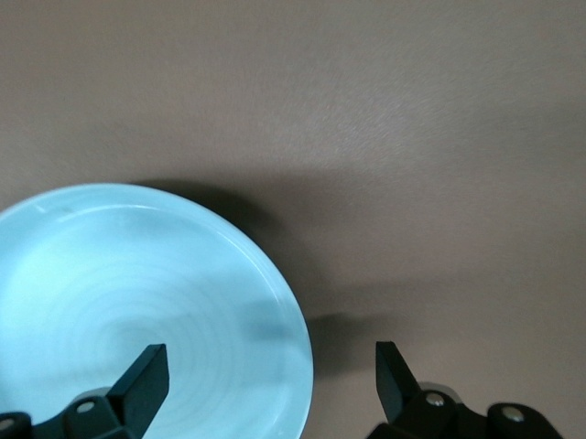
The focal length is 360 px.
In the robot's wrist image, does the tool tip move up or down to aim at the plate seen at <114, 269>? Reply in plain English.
In the gripper's camera frame, the direction toward the plate seen at <114, 269> is up.
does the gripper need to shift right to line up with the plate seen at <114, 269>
Nope.
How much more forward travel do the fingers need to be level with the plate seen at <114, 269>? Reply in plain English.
To be level with the plate seen at <114, 269>, the gripper must still advance 1.8 cm.
